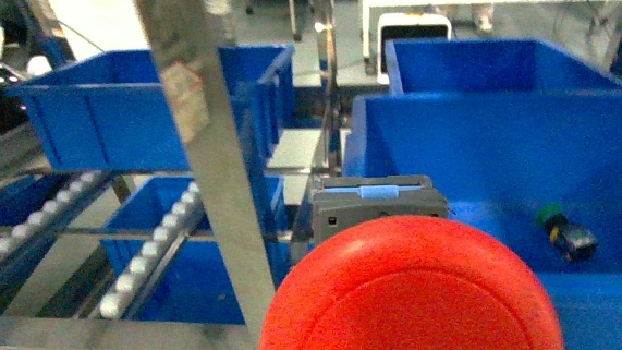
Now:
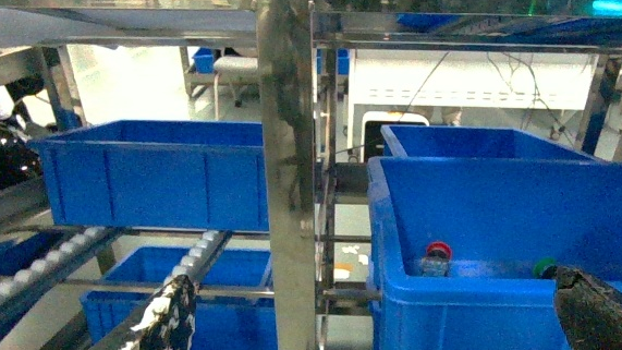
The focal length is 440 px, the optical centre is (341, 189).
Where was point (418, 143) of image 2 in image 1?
[425, 64]
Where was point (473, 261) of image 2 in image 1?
[470, 202]
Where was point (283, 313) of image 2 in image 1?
[241, 297]
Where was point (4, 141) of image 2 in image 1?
out of view
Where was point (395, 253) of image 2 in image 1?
hidden
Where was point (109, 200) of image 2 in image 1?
[100, 145]
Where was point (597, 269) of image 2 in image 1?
[609, 210]
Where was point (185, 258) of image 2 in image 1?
[178, 204]
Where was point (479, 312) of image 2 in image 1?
hidden
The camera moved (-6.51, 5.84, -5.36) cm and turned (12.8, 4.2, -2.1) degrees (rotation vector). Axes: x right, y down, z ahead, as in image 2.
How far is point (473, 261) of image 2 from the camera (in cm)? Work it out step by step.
In image 1: (470, 202)
Lens distortion: small
Without the rotation = (470, 202) rotated by (-12.8, -4.2, 2.1) degrees = (437, 306)
Parallax in y = 306 - 261 = 45 px
Pixels from centre = 306 - 189 = 117 px
Depth = (focal length · move down - pixels from centre · move ahead) / parallax = (440 · 5.84 - 117 · (-5.36)) / 45 = (2569.6 - (-627.12)) / 45 = 3196.72 / 45 = 71.0 cm
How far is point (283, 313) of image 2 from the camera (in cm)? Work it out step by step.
In image 1: (241, 297)
Lens distortion: small
Without the rotation = (241, 297) rotated by (-12.8, -4.2, 2.1) degrees = (190, 408)
Parallax in y = 408 - 313 = 95 px
Pixels from centre = 408 - 189 = 219 px
Depth = (focal length · move down - pixels from centre · move ahead) / parallax = (440 · 5.84 - 219 · (-5.36)) / 95 = (2569.6 - (-1173.84)) / 95 = 3743.44 / 95 = 39.4 cm
